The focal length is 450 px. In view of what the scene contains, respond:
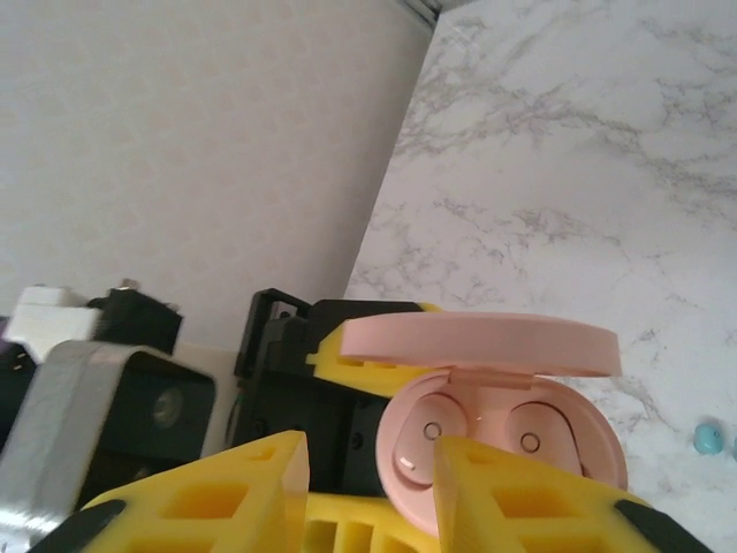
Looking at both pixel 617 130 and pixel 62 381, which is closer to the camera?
pixel 62 381

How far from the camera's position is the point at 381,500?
0.129m

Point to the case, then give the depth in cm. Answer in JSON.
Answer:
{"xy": [513, 424], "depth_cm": 10.6}

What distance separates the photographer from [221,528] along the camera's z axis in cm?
5.7

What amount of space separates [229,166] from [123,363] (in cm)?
61.6

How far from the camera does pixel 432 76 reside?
0.725 metres

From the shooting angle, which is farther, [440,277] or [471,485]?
[440,277]

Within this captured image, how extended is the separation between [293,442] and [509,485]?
3.9 centimetres

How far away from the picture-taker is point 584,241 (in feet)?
1.484

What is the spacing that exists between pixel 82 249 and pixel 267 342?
1.778ft

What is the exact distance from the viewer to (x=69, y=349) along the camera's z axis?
10.2cm

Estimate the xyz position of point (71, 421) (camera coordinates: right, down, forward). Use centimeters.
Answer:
(-6.3, 3.1, 9.5)

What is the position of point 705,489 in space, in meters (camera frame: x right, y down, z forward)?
(0.247, 0.157, 0.329)

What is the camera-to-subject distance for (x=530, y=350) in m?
0.076

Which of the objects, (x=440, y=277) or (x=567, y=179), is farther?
(x=440, y=277)

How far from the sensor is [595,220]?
0.448 meters

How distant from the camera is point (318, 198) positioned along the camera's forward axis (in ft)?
2.508

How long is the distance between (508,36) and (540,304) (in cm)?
38.7
